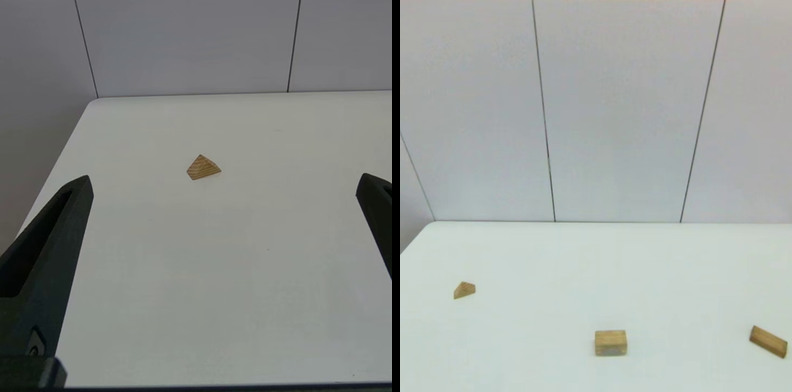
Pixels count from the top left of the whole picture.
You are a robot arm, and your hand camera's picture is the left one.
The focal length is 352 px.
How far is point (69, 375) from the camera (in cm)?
30.9
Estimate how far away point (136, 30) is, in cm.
64.6
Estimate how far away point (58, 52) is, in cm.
67.4
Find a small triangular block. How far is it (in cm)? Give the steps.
Position in the image: (203, 167)
Endpoints: (192, 180), (211, 161)
Span in the image = sqrt((211 - 192)^2 + (180 - 161)^2) = 27 px
Actual span: about 4.2 cm
Depth = focal length * actual span / span in the image = 352 * 4.2 / 27 = 54.8 cm
